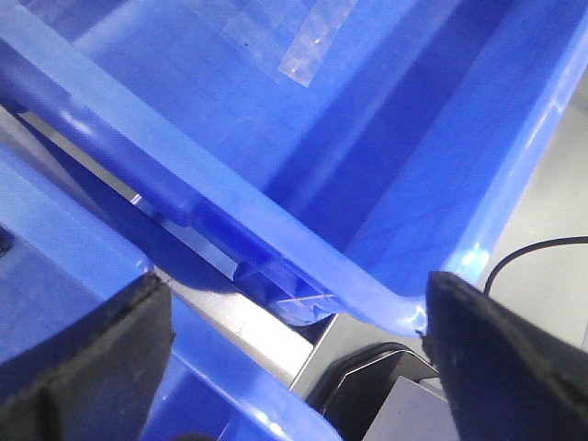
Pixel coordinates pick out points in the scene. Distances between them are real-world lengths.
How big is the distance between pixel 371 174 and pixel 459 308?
267mm

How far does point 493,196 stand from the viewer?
0.202 metres

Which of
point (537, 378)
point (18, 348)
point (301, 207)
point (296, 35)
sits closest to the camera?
point (537, 378)

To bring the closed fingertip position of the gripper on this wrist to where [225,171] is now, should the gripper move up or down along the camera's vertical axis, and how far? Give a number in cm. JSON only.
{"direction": "up", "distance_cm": 4.5}

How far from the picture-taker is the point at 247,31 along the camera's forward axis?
366 millimetres

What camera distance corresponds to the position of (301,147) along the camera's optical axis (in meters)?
0.349

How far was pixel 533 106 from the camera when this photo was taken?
0.738ft

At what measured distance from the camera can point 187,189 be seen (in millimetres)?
178

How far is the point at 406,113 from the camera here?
383 mm

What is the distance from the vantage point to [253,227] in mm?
171

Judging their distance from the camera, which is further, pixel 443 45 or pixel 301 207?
pixel 443 45

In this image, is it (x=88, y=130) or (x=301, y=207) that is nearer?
(x=88, y=130)

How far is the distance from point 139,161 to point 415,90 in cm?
28.0

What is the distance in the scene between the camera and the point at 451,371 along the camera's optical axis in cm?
10.2

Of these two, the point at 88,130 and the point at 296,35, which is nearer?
the point at 88,130

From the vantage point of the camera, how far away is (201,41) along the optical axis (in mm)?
351

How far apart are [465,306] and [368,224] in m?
0.242

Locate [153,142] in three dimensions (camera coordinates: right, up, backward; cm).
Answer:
(-5.2, 2.2, -16.9)

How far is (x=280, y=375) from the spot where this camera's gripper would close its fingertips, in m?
0.184

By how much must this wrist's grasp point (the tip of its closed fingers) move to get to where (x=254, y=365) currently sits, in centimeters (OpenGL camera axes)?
(-1.4, -2.4, -4.3)

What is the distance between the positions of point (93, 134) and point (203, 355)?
3.76 inches

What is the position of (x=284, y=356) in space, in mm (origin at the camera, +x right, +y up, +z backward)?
(-6, -97, -287)

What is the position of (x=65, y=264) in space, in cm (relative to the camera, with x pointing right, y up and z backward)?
(-7.5, -2.0, -15.0)

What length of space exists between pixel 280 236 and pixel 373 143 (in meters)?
0.214

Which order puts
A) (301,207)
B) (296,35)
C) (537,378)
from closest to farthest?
1. (537,378)
2. (301,207)
3. (296,35)

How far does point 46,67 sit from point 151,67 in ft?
0.584

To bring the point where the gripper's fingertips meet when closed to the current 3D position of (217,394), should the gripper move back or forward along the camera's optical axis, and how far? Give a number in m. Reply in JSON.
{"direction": "forward", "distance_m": 0.039}
